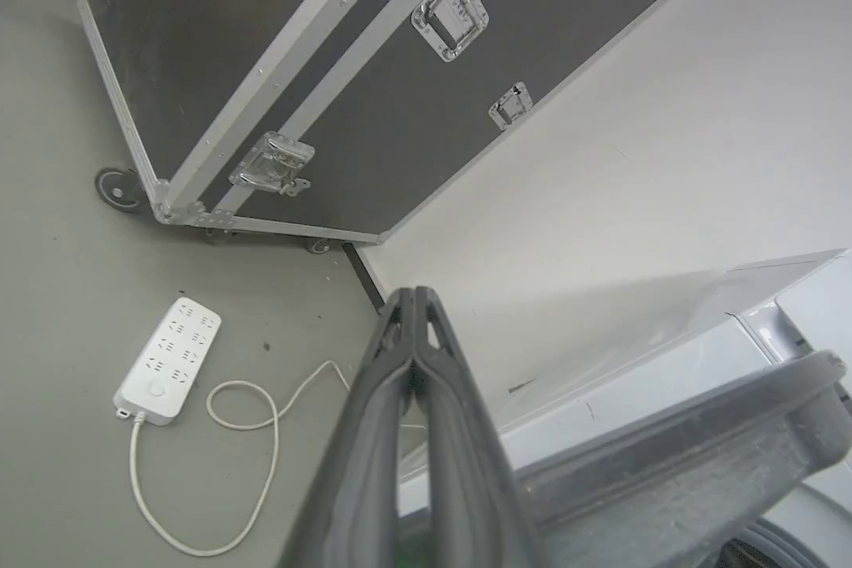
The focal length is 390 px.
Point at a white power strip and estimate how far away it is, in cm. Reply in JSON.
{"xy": [152, 393], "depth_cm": 60.2}
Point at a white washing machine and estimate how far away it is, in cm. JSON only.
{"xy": [604, 391], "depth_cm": 49.1}
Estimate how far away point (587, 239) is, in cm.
102.7
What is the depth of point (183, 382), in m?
0.650
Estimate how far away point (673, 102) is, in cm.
95.7
